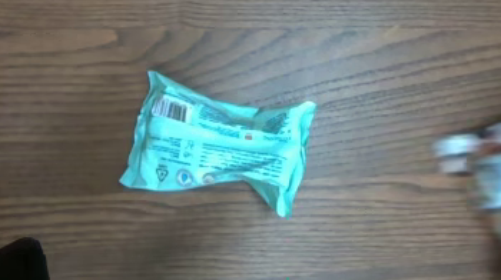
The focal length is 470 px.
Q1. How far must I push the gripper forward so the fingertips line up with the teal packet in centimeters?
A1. 21.0 cm

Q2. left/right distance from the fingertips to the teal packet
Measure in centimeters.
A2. left: 5.4 cm

